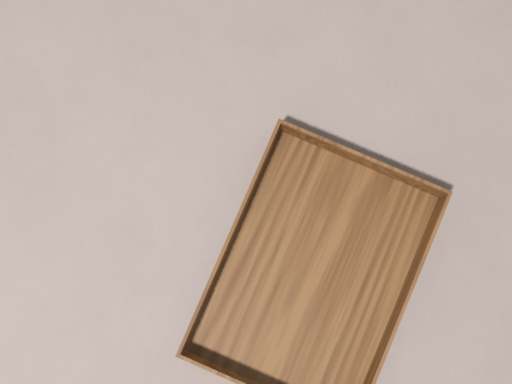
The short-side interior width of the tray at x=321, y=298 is 11.2 cm.
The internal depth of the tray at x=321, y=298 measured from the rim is 2.3 cm.
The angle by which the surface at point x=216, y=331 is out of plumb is 90°.
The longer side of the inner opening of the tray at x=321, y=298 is 15.4 cm.
